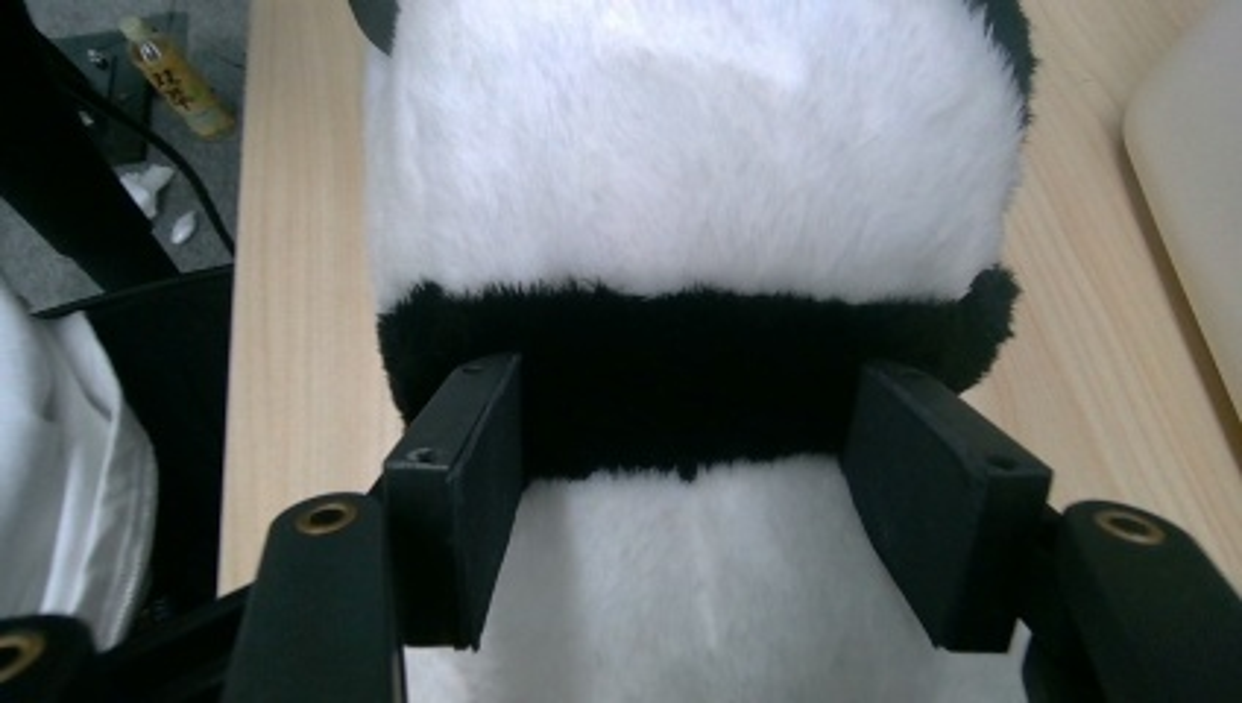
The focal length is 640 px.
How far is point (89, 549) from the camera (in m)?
0.249
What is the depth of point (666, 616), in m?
0.092
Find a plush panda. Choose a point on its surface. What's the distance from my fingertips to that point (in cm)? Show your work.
Where the fingertips would meet: pixel (670, 401), depth ≈ 11.2 cm
Plush panda: pixel (692, 183), depth ≈ 8.6 cm
Forward = object depth - fingertip depth = 8.6 - 11.2 = -2.6 cm
Right of the fingertips ≈ 0.1 cm
Down from the fingertips ≈ -3.1 cm
Total distance = √(forward² + right² + down²) = √((-2.6)² + 0.1² + (-3.1)²) = 4.0 cm
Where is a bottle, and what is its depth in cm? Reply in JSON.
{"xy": [174, 80], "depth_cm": 98.1}
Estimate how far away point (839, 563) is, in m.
0.092
